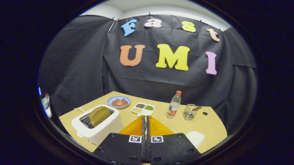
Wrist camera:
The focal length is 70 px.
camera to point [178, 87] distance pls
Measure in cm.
77.3 cm

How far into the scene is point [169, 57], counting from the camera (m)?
0.733 m

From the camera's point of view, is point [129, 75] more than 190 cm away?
no

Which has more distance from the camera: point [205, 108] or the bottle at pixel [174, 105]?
point [205, 108]

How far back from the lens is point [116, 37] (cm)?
76.4 cm

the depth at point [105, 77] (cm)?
90.4 cm

